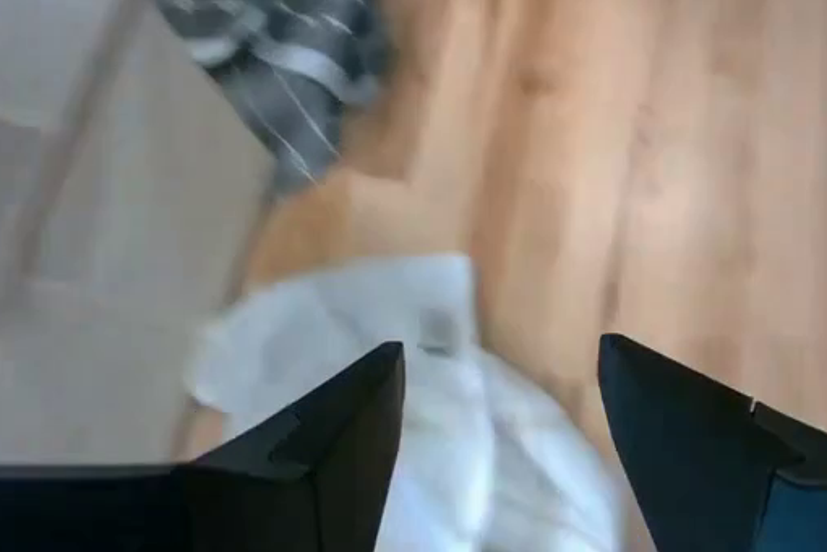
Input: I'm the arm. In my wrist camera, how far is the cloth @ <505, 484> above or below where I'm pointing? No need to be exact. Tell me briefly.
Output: Should be 0.18 m down.
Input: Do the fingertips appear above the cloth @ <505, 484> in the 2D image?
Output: Yes.
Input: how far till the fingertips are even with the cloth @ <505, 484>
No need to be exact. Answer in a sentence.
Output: That'd be 0.17 m.
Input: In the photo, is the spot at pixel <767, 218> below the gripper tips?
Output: No.
